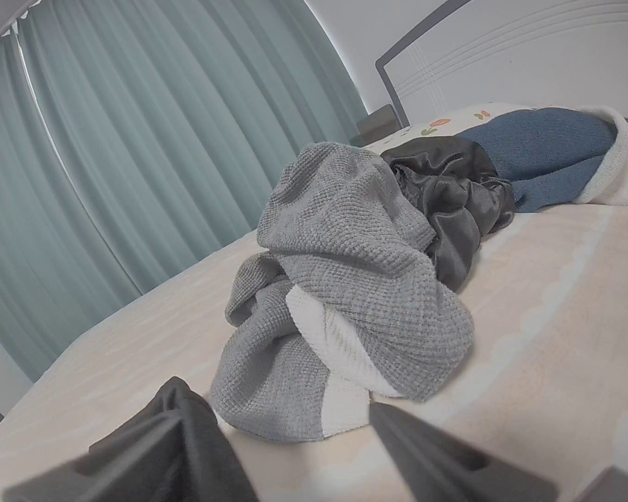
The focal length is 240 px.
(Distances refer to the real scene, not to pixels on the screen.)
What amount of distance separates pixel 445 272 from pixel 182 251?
135.8 centimetres

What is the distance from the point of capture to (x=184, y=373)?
19.3 centimetres

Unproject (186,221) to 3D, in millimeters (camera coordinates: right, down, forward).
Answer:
(-692, -178, 1205)

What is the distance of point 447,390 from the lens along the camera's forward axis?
0.100m

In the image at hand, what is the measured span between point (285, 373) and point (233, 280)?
320 millimetres

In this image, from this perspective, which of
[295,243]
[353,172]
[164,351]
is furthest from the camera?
[164,351]

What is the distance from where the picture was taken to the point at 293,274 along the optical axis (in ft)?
0.514

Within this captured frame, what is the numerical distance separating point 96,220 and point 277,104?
1230mm

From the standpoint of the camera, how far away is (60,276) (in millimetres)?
1012

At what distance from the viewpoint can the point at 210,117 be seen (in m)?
1.130

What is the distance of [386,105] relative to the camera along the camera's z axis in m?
1.143

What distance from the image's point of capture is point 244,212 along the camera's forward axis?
1281 mm

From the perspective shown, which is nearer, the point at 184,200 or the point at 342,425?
the point at 342,425

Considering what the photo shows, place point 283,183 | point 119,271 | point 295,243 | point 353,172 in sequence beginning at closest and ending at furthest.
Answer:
point 295,243 < point 353,172 < point 283,183 < point 119,271

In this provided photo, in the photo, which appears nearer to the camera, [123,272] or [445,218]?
[445,218]

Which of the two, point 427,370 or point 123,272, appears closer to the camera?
point 427,370

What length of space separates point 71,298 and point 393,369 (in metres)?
1.892

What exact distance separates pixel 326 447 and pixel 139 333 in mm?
477

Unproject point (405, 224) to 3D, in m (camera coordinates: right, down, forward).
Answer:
(0.065, -0.019, 0.167)

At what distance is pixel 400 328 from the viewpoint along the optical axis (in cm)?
9.6

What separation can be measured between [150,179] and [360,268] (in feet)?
4.571

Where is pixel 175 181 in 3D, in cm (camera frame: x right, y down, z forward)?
(-72.5, -39.9, 114.7)

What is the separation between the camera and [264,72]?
1.166 metres
